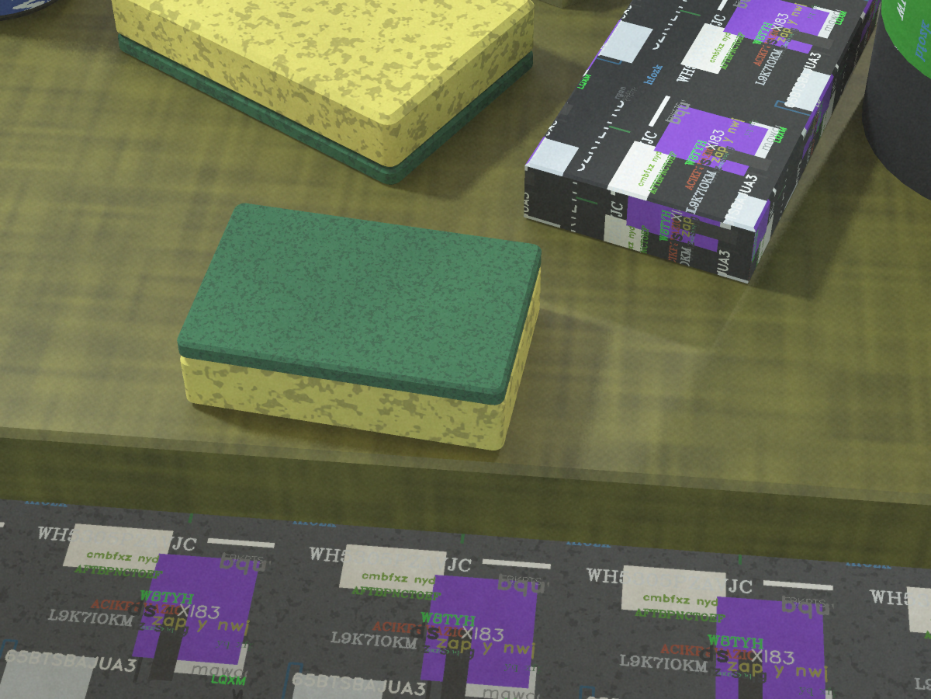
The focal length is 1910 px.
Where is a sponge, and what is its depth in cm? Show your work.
Location: (363, 325)
Edges: (195, 296), (529, 349)
Size in pixels = √((529 - 195)² + (349 - 296)²) = 338 px
Real size ≈ 8.8 cm
Depth = focal length × real size / size in pixels = 1910 × 8.8 / 338 = 49.7 cm
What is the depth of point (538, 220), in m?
0.551
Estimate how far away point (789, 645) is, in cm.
131.4
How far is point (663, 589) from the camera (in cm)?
134.7
